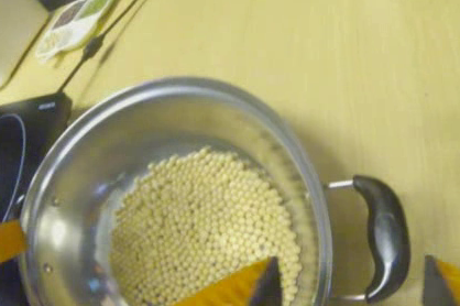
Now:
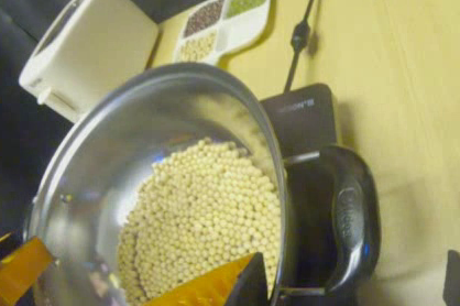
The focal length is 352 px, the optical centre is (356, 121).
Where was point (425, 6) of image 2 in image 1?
[185, 29]
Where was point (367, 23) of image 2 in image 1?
[143, 39]
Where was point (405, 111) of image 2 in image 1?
hidden
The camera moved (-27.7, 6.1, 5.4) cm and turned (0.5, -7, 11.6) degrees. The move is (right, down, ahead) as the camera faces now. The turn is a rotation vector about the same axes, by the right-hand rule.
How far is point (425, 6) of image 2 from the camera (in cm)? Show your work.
In image 1: (185, 29)
Lens distortion: too large to triangulate
Depth ≈ 38.6 cm
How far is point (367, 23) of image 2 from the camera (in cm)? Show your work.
In image 1: (143, 39)
Lens distortion: too large to triangulate
Depth ≈ 39.8 cm
